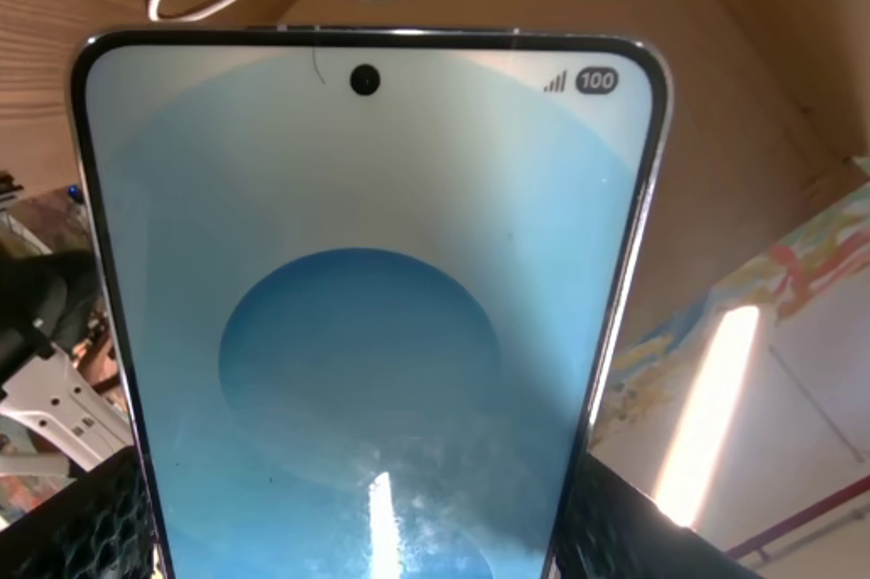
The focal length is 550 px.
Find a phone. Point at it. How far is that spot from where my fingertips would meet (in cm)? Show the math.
Where the fingertips would meet: pixel (351, 475), depth: about 9.5 cm
Phone: pixel (369, 189), depth: about 7.1 cm
Ahead = object depth - fingertip depth = 7.1 - 9.5 = -2.4 cm
Right of the fingertips: about 0.3 cm
Down from the fingertips: about -4.6 cm
Straight-line distance = sqrt(ahead^2 + right^2 + down^2) = sqrt((-2.4)^2 + 0.3^2 + (-4.6)^2) = 5.2 cm
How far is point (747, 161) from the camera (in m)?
0.807
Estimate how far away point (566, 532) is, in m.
0.088
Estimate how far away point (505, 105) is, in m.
0.067
